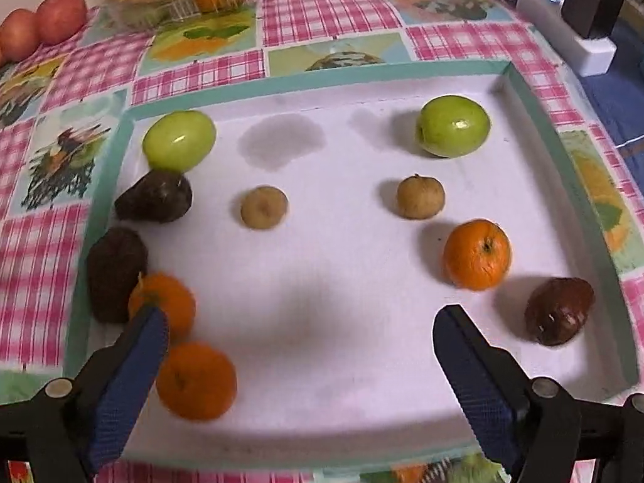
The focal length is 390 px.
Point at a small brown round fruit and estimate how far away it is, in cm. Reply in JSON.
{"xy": [420, 198], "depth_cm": 19.9}
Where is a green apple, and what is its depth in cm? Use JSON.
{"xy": [451, 127], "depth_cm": 21.0}
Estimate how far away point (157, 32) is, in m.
0.379
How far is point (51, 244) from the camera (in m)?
0.248
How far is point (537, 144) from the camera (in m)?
0.221
